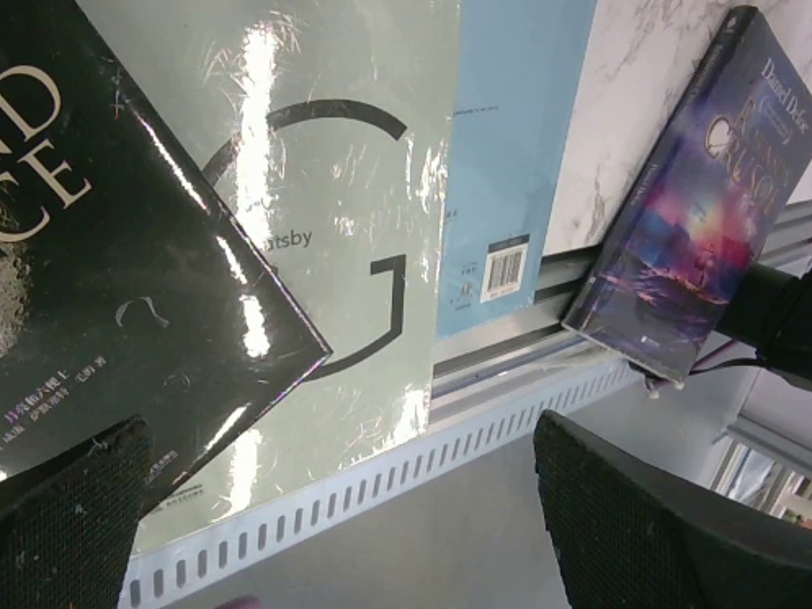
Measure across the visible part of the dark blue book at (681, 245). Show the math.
Actual size: about 21.4 cm
Opposite edges: (622, 352), (786, 56)
Size in pixels = sqrt((786 - 622)^2 + (352 - 56)^2) = 338 px
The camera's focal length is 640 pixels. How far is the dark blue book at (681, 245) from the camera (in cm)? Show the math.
Distance from the camera = focal length * actual size / size in pixels = 640 * 21.4 / 338 = 40.5 cm
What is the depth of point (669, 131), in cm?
39.6
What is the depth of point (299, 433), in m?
0.26
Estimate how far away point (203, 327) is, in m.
0.20
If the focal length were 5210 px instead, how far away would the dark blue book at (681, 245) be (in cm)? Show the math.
Distance from the camera = focal length * actual size / size in pixels = 5210 * 21.4 / 338 = 329.9 cm
